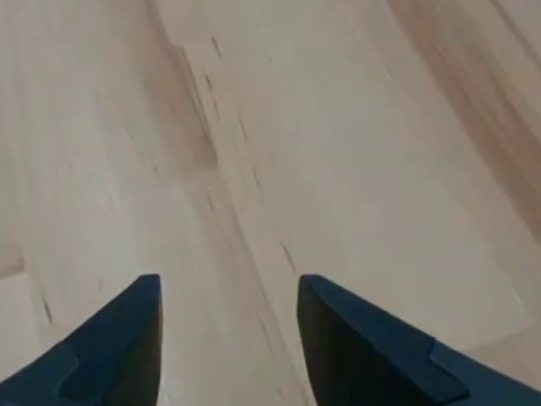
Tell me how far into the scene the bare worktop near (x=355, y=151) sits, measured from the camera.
Approximately 246 mm.
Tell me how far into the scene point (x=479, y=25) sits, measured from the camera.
Approximately 281 mm.
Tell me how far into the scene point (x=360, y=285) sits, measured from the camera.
Approximately 221 mm.
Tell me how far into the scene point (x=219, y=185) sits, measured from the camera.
Approximately 234 mm.
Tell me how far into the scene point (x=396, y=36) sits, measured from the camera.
Approximately 275 mm.
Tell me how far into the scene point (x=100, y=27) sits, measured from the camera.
Approximately 267 mm.
